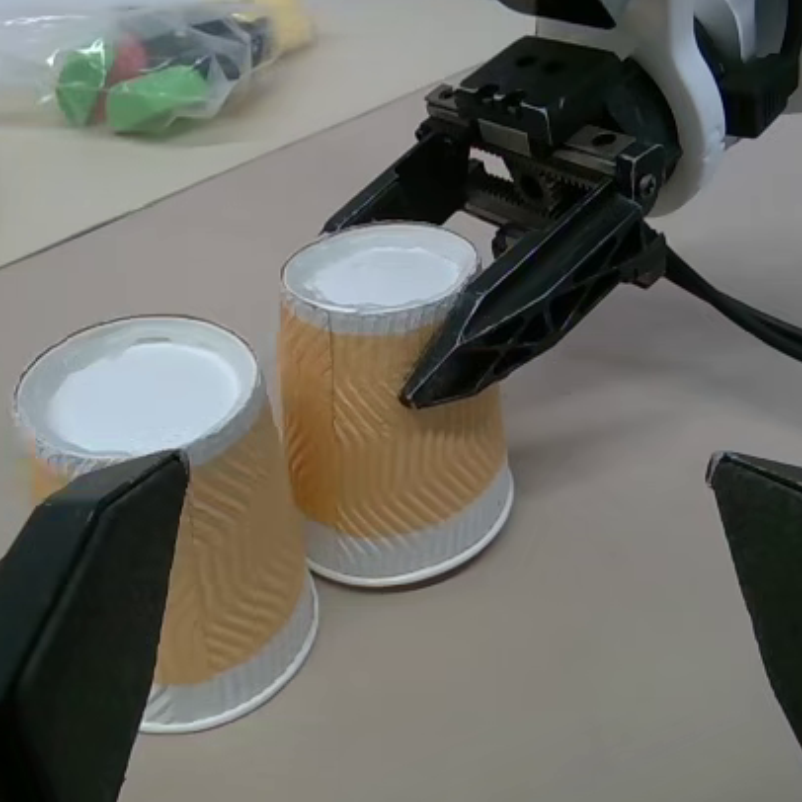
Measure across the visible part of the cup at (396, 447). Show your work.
True span ≈ 9.9 cm
Edges: (363, 228), (417, 581)
Span in the image = sqrt((417 - 363)^2 + (581 - 228)^2) = 357 px
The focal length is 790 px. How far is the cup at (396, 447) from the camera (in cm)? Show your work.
Distance from the camera = focal length * true span / span in the image = 790 * 9.9 / 357 = 21.9 cm
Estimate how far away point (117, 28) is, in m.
0.486
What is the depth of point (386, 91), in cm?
53.6
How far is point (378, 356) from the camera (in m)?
0.184
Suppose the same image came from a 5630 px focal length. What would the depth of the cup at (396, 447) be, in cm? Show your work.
Distance from the camera = focal length * true span / span in the image = 5630 * 9.9 / 357 = 156.1 cm
